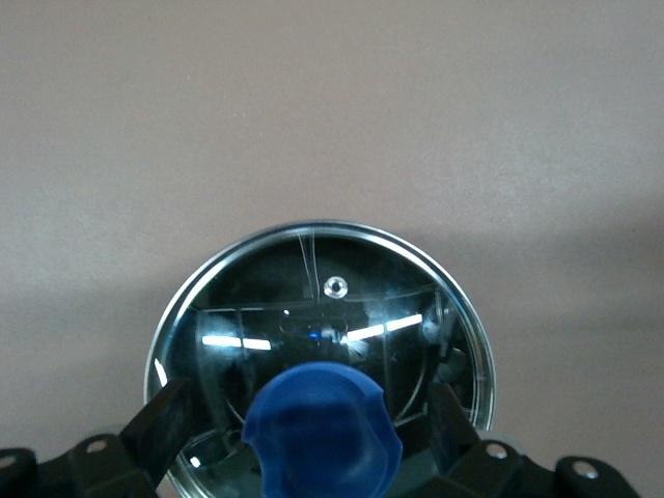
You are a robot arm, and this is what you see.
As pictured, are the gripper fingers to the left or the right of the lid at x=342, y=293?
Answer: left
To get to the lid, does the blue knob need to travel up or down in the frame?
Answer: up
